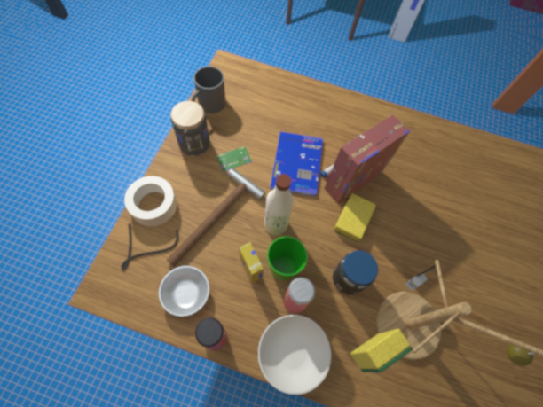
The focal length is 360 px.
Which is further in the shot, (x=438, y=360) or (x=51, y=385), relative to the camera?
(x=51, y=385)

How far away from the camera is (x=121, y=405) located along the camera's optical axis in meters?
1.261

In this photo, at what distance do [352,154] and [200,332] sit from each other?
47.4 centimetres

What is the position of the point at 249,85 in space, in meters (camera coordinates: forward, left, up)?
(1.096, 0.066, 0.362)

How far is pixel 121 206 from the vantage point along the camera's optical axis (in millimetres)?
1575

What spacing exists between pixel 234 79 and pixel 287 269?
612 mm

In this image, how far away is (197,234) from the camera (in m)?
0.860

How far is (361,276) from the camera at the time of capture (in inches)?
29.71

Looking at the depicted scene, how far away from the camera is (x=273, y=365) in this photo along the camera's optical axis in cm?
76.2

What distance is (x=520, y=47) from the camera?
2.146 m

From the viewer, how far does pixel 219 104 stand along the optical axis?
1020 millimetres

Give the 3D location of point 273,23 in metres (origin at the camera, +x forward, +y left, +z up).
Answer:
(2.113, -0.014, 1.065)

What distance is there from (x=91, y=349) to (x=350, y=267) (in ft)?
3.570

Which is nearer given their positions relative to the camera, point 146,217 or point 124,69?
point 146,217

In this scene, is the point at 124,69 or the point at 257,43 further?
the point at 257,43

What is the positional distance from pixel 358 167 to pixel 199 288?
45.1cm

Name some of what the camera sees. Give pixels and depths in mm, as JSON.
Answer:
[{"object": "box", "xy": [365, 158], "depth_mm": 771}, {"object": "bottle", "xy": [279, 206], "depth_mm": 757}, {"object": "book", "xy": [298, 162], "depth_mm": 976}, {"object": "jar", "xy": [355, 272], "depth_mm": 757}]

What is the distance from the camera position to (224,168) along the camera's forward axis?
38.10 inches
